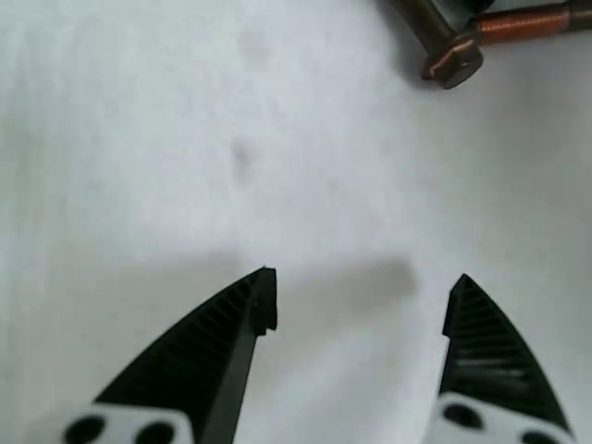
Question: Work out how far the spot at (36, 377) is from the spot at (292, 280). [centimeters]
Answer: around 10.1 centimeters

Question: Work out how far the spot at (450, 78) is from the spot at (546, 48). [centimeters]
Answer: around 4.3 centimeters

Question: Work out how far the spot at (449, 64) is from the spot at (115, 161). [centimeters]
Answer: around 12.7 centimeters

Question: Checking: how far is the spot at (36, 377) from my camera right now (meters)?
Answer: around 0.154 meters

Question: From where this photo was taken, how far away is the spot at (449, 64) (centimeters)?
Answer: around 14.3 centimeters

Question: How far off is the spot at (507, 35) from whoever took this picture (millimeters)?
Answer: around 149 millimeters

